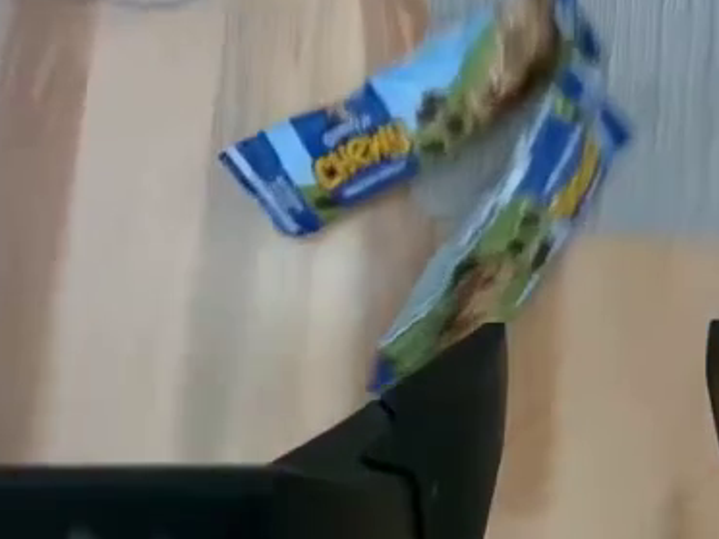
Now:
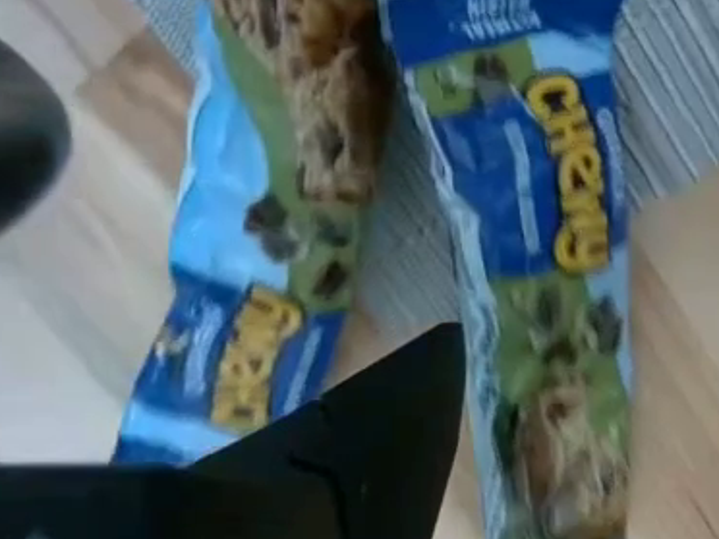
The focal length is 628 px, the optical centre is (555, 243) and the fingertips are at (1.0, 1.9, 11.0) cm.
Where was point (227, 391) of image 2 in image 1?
[338, 155]
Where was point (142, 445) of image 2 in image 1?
[271, 147]
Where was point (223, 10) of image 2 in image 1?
[495, 21]
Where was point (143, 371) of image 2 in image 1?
[310, 115]
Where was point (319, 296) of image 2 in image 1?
[423, 148]
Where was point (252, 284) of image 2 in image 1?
[397, 118]
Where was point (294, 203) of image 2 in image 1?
[452, 103]
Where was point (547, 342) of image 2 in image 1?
[518, 236]
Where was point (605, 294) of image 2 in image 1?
[554, 237]
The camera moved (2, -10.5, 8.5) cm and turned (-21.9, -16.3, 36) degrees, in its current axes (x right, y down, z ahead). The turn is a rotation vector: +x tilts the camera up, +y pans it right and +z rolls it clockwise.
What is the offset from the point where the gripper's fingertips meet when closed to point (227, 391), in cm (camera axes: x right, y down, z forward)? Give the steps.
Match in image 1: (338, 155)
Lens distortion: small
Without the rotation = (338, 155) rotated by (21.9, 16.3, -36) degrees = (420, 16)
Parallax in y = 16 − 391 = -375 px
Pixels from centre = 16 − 243 = -227 px
Depth = (focal length × move down − pixels from centre × move ahead) / parallax = (628 × (-10.5) − (-227) × 8.5) / (-375) = (-6594 − (-1929.5)) / (-375) = -4664.5 / (-375) = 12.4 cm
Right of the camera = (x − centre x) × depth / focal length = (227 − 555) × 12.4 / 628 = -6.5 cm
Down from the camera = (y − centre y) × depth / focal length = (391 − 243) × 12.4 / 628 = 2.9 cm
From the fingertips = (right, down, depth) − fingertips = (-6.5, 2.9, 12.4) − (1.0, 1.9, 11.0) = (-7.5, 1.0, 1.4) cm
Between the fingers? no
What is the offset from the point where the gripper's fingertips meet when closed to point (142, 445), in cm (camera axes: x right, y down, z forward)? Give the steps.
Match in image 1: (271, 147)
Lens distortion: small
Without the rotation = (271, 147) rotated by (21.9, 16.3, -36) degrees = (369, 52)
Parallax in y = 52 − 445 = -393 px
Pixels from centre = 52 − 243 = -191 px
Depth = (focal length × move down − pixels from centre × move ahead) / parallax = (628 × (-10.5) − (-191) × 8.5) / (-393) = (-6594 − (-1623.5)) / (-393) = -4970.5 / (-393) = 12.6 cm
Right of the camera = (x − centre x) × depth / focal length = (142 − 555) × 12.6 / 628 = -8.3 cm
Down from the camera = (y − centre y) × depth / focal length = (445 − 243) × 12.6 / 628 = 4.1 cm
From the fingertips = (right, down, depth) − fingertips = (-8.3, 4.1, 12.6) − (1.0, 1.9, 11.0) = (-9.3, 2.2, 1.6) cm
Between the fingers? no
